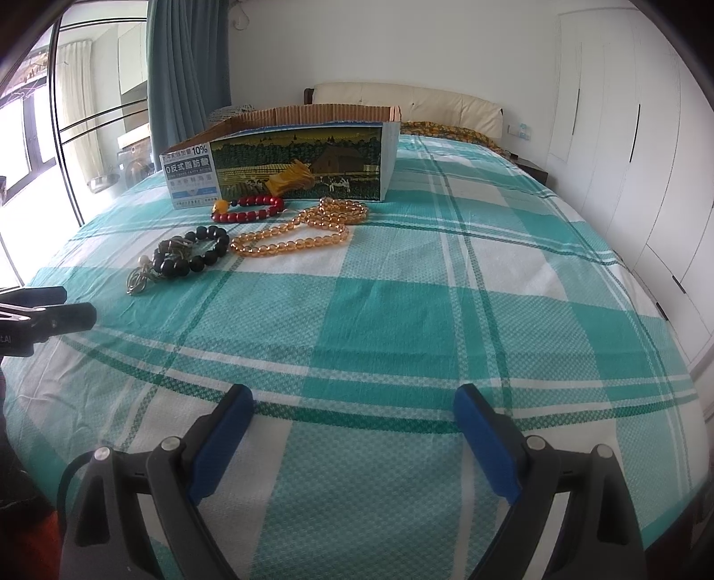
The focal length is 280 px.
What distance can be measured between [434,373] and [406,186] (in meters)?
0.260

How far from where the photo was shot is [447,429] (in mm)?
105

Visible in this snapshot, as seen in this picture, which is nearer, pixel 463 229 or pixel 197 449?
pixel 197 449

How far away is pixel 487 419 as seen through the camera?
0.080 m

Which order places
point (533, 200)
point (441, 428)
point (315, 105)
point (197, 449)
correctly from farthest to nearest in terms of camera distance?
point (315, 105) → point (533, 200) → point (441, 428) → point (197, 449)

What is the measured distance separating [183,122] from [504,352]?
212.7 cm

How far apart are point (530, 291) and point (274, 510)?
20.4 cm

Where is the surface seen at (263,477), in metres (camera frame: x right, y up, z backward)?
(-0.035, -0.067, -0.091)

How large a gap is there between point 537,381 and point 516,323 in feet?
0.140

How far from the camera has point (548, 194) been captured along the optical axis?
1.085 ft

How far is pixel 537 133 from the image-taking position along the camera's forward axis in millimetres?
1820

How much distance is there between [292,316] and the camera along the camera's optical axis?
0.507 feet

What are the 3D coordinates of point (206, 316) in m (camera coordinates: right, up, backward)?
(-0.091, -0.005, -0.155)

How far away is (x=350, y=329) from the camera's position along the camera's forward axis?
5.82 inches

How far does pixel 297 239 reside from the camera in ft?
0.668

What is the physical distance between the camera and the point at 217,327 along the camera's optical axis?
14.8 centimetres

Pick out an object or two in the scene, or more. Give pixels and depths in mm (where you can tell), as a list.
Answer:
- teal-and-white plaid cover (402, 286): 173 mm
- blue curtain (188, 67)

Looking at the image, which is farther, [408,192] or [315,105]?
[315,105]
